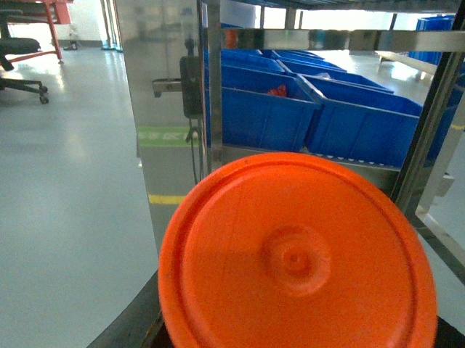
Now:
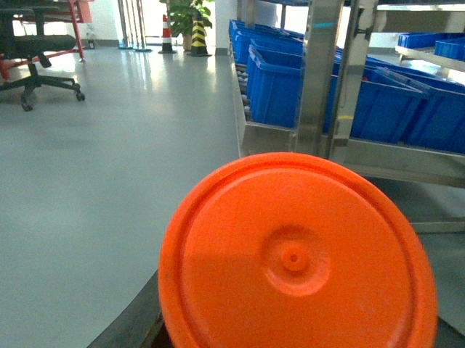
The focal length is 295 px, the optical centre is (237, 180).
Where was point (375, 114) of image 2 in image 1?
[270, 123]
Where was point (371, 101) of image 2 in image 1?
[264, 111]
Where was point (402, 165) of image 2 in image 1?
hidden
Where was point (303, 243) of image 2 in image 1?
moved
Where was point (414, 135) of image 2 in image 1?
[315, 144]
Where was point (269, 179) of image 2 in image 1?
moved
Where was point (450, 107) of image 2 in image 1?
[345, 117]
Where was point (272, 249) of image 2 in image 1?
moved
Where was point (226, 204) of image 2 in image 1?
moved
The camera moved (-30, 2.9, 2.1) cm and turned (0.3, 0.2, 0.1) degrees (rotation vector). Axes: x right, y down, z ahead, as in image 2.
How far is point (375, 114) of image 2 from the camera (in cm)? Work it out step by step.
In image 1: (270, 123)
Lens distortion: small
With the camera's turn undone = (270, 123) rotated by (-0.3, -0.2, -0.1) degrees = (269, 125)
Shift in x = 269 - 375 = -106 px
Pixels from centre = 269 - 237 = 32 px
Depth = (focal length * move right - pixels from centre * move ahead) / shift = (295 * (-30) - 32 * 2.1) / (-106) = (-8850 - 67.2) / (-106) = -8917.2 / (-106) = 84.1 cm
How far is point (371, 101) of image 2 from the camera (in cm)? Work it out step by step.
In image 1: (264, 111)
Lens distortion: small
With the camera's turn undone = (264, 111) rotated by (-0.3, -0.2, -0.1) degrees = (263, 113)
Shift in x = 263 - 371 = -108 px
Pixels from centre = 263 - 237 = 26 px
Depth = (focal length * move right - pixels from centre * move ahead) / shift = (295 * (-30) - 26 * 2.1) / (-108) = (-8850 - 54.6) / (-108) = -8904.6 / (-108) = 82.5 cm
